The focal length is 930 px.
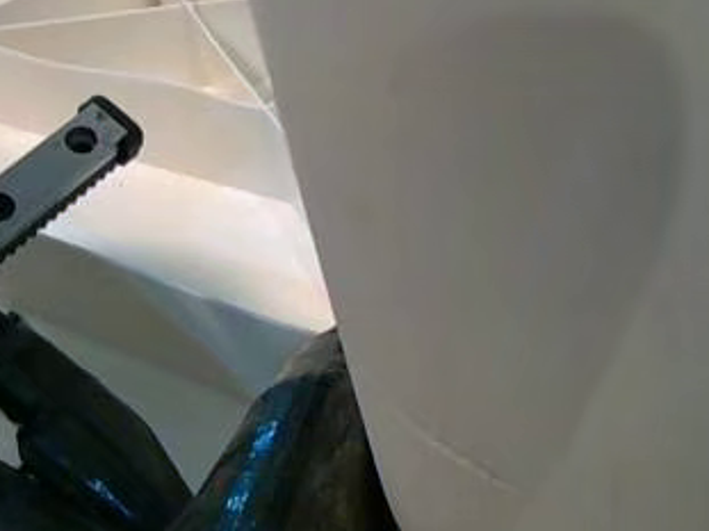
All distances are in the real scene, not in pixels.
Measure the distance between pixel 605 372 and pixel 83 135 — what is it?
0.145 m

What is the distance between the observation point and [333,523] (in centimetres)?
6.3

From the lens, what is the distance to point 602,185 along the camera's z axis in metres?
0.053

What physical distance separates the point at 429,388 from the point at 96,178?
5.16 inches

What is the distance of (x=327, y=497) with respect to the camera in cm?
6.3

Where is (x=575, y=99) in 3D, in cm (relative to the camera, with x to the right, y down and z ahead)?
(1.3, -1.0, 5.2)

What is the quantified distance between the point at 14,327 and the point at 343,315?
11.8 cm

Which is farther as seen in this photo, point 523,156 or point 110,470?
point 110,470

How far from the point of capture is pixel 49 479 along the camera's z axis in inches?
6.59

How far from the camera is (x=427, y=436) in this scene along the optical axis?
0.063 m

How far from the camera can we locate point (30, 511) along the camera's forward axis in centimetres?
16.6

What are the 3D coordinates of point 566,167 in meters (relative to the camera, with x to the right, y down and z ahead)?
(0.012, -0.006, 0.053)

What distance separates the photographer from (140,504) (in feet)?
0.547

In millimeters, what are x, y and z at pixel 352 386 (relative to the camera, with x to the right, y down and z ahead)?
(0, 9, 72)

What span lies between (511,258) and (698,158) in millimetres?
13

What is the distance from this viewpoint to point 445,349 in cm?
5.8

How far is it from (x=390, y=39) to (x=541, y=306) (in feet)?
0.059

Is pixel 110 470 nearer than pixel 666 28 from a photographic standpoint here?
No

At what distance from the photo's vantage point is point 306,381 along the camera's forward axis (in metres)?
0.073
